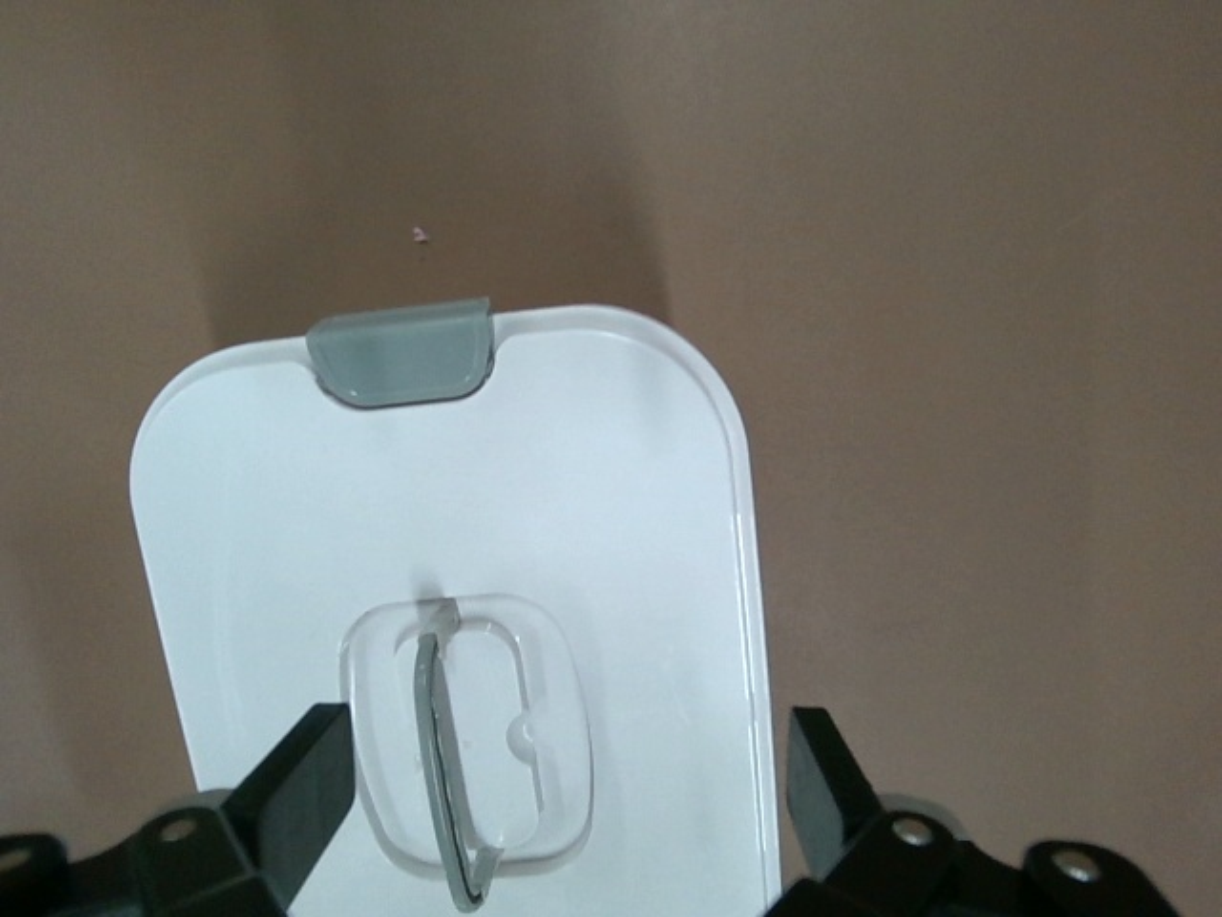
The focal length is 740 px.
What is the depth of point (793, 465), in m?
0.42
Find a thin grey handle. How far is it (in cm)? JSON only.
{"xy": [468, 874], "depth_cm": 29.6}
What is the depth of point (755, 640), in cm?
28.5
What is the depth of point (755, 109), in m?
0.39
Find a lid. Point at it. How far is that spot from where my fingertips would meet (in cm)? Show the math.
Where the fingertips would meet: pixel (570, 746), depth ≈ 16.4 cm
Lid: pixel (506, 564), depth ≈ 27.9 cm
Forward = object depth - fingertip depth = 27.9 - 16.4 = 11.5 cm
Right of the fingertips ≈ -3.1 cm
Down from the fingertips ≈ -2.5 cm
Straight-line distance = √(forward² + right² + down²) = √(11.5² + (-3.1)² + (-2.5)²) = 12.2 cm
